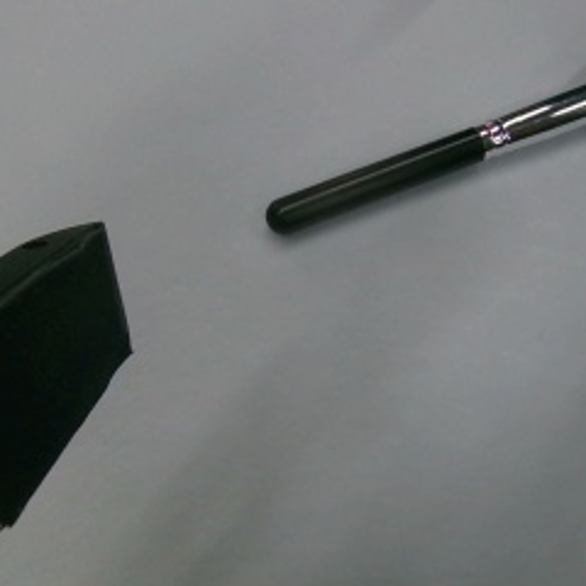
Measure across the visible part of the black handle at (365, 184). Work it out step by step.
Real span ≈ 7.4 cm
Opposite edges: (270, 221), (480, 141)
Span in the image = √((480 - 270)² + (221 - 141)²) = 225 px
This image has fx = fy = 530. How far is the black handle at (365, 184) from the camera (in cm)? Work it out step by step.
Distance = focal length × real span / span in the image = 530 × 7.4 / 225 = 17.4 cm
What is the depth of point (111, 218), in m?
0.173
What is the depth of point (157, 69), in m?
0.190
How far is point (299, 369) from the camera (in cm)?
16.0
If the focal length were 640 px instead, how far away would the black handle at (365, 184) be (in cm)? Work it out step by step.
Distance = focal length × real span / span in the image = 640 × 7.4 / 225 = 21.0 cm
